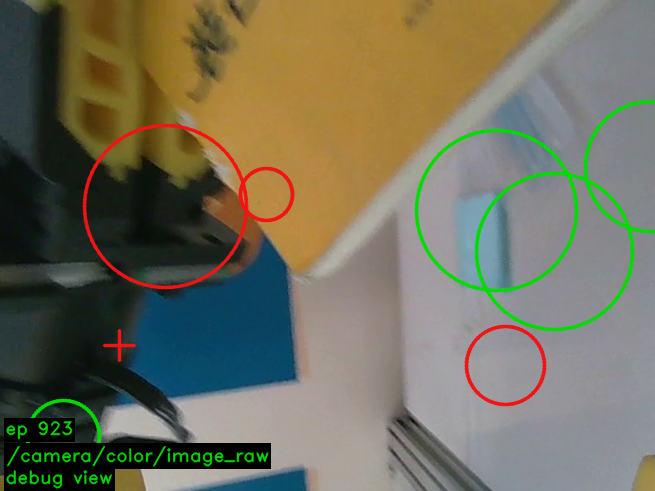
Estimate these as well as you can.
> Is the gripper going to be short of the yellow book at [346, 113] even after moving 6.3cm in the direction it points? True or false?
false
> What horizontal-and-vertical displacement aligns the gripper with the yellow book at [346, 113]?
1cm left, 6cm up
